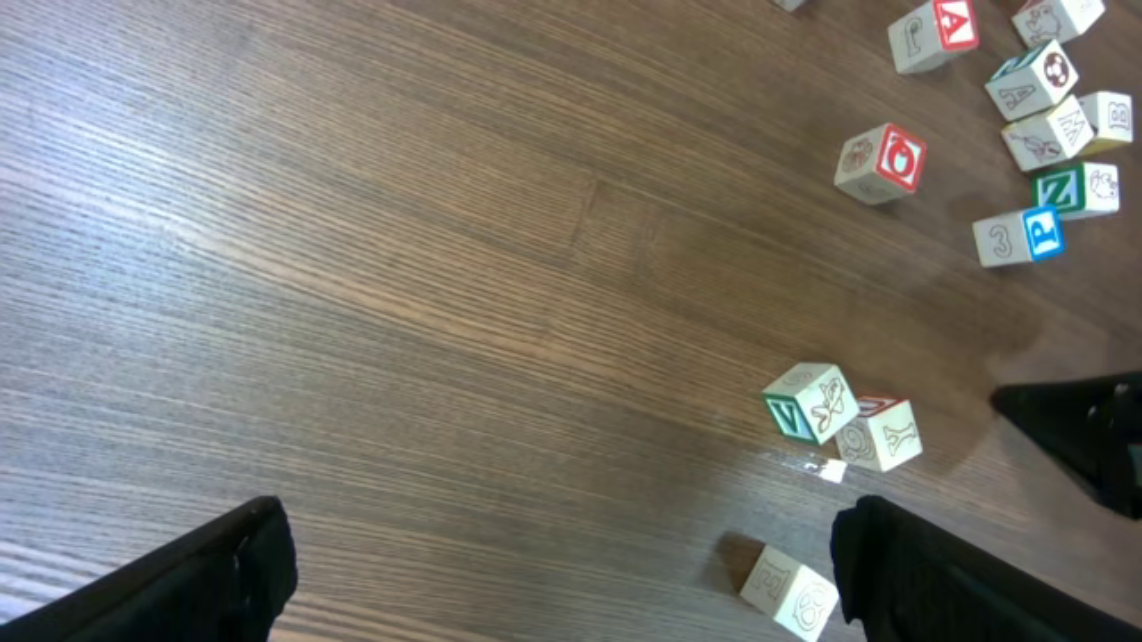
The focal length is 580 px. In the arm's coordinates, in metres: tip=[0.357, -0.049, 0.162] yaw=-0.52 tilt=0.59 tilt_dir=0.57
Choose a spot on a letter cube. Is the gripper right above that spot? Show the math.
Letter cube: pixel (1032, 81)
Going straight down, the gripper lands at: (452, 419)
Error right in the picture ≈ 0.339 m
Error up in the picture ≈ 0.200 m
Picture right, in the arm's axes = (cos(yaw), sin(yaw)) = (cos(-0.52), sin(-0.52)) = (0.868, -0.497)
Picture up, in the arm's axes = (-sin(yaw), cos(yaw)) = (0.497, 0.868)
Move = error right × picture right + error up × picture up = 0.339 × (0.868, -0.497) + 0.200 × (0.497, 0.868) = (0.394, 0.005) m
Target = tip + move = (0.357, -0.049) + (0.394, 0.005) = (0.751, -0.044) m
Length of the move = √(0.394² + 0.005²) = 0.394 m
Lined up (within 0.02 m)? 0.394 ≥ 0.02, so no
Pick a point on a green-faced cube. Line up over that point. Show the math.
Green-faced cube: pixel (1076, 188)
Going straight down, the gripper lands at: (452, 419)
Error right in the picture ≈ 0.373 m
Error up in the picture ≈ 0.137 m
Picture right, in the arm's axes = (cos(yaw), sin(yaw)) = (cos(-0.52), sin(-0.52)) = (0.868, -0.497)
Picture up, in the arm's axes = (-sin(yaw), cos(yaw)) = (0.497, 0.868)
Move = error right × picture right + error up × picture up = 0.373 × (0.868, -0.497) + 0.137 × (0.497, 0.868) = (0.392, -0.066) m
Target = tip + move = (0.357, -0.049) + (0.392, -0.066) = (0.749, -0.115) m
Length of the move = √(0.392² + (-0.066)²) = 0.398 m
Already lined up (within 0.02 m)? 0.398 ≥ 0.02, so no
